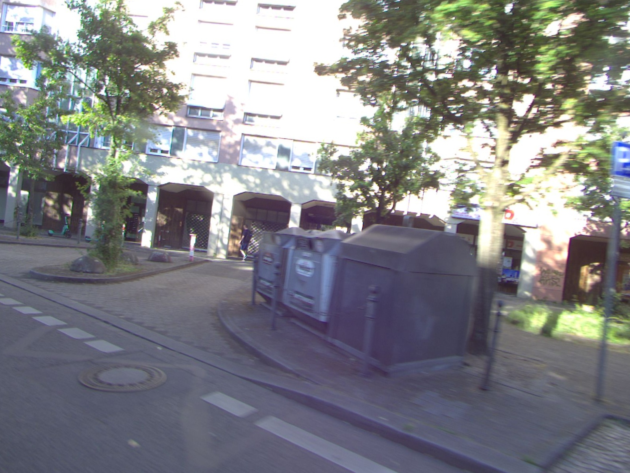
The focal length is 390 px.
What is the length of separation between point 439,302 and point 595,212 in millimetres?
14479

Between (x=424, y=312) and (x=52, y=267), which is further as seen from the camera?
(x=52, y=267)

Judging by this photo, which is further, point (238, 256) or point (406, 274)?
point (238, 256)

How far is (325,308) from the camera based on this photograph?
18.9ft

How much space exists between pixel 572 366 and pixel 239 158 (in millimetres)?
16903

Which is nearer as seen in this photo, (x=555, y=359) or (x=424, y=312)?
(x=424, y=312)

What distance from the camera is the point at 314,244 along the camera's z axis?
625 centimetres

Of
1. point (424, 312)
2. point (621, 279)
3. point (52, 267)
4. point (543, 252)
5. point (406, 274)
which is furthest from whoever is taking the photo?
point (621, 279)

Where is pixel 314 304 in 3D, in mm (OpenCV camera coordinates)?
(-19, 1011, 5995)

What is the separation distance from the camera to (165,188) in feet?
68.2

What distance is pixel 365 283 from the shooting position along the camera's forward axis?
5036mm

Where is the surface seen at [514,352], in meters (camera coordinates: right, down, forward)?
(3.61, 2.02, 7.02)

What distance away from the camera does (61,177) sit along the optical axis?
23.2 meters

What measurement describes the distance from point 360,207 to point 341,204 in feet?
2.30

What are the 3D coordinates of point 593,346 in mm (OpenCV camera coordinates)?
(6149, 2328, 8584)

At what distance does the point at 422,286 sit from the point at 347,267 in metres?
1.04

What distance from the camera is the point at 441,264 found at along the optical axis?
4981mm

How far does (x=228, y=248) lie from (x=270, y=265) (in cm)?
1304

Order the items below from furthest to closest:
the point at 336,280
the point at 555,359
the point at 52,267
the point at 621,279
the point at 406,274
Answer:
the point at 621,279, the point at 52,267, the point at 555,359, the point at 336,280, the point at 406,274

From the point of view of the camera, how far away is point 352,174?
13516 millimetres

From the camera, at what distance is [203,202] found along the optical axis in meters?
22.9

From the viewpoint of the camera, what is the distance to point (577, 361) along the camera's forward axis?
22.7 ft

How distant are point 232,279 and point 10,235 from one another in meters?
11.7
